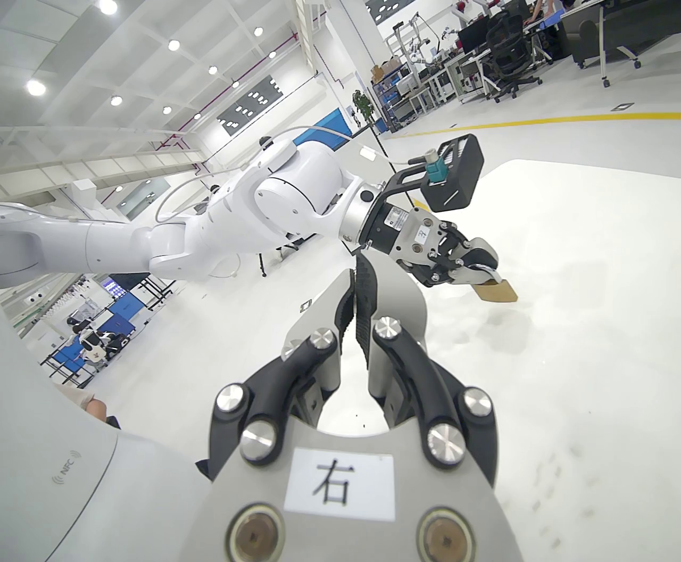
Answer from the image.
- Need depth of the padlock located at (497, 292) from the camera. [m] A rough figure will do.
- The padlock located at (497, 292) sits about 0.31 metres away.
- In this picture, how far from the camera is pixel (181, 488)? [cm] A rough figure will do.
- Looks like 32 centimetres.
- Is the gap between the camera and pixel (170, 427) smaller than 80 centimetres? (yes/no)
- no
